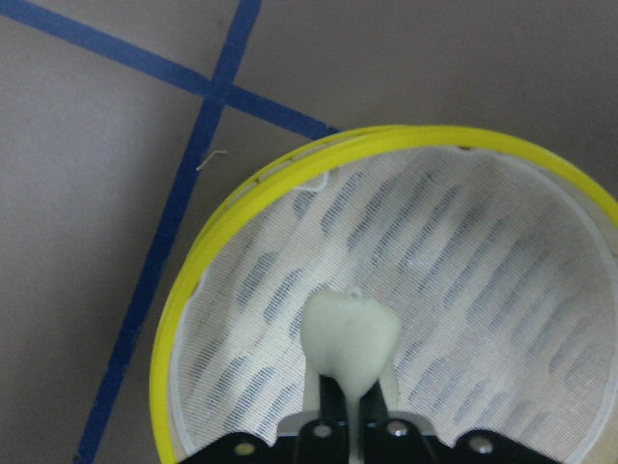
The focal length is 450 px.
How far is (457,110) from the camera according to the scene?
22.7 centimetres

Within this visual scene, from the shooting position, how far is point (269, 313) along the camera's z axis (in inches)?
8.22

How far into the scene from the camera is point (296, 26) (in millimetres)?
213

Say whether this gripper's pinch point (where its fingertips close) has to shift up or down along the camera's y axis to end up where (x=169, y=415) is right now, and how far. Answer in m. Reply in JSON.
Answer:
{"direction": "down", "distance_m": 0.019}

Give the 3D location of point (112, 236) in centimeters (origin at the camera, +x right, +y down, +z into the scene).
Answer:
(-10.0, 0.3, 22.1)

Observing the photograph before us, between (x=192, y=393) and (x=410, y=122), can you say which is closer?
(x=192, y=393)

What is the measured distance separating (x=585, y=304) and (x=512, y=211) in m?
0.063

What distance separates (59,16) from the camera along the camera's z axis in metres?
0.202

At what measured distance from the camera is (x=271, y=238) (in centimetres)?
20.1

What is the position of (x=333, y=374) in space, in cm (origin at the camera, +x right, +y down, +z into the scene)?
(0.7, 4.7, 14.8)

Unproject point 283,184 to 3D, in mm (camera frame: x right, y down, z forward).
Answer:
(-11, -17, 163)

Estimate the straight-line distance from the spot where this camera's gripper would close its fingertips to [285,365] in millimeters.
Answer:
61

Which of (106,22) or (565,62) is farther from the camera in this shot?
(565,62)

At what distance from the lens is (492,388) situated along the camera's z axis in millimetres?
229

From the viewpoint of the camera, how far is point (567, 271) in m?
0.217

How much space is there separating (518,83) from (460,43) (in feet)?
0.122

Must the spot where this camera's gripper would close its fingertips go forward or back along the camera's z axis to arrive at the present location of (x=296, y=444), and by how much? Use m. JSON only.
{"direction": "back", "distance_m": 0.051}

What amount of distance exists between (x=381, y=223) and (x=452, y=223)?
3.4 centimetres

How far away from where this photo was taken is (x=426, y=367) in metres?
0.225

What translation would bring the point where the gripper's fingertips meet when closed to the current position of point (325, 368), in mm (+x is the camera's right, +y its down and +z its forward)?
(-8, -12, -11)

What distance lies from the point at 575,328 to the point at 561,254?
0.041m

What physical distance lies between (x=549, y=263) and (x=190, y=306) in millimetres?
170

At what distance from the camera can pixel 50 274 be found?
0.222 m

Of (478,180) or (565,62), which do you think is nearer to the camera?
(478,180)
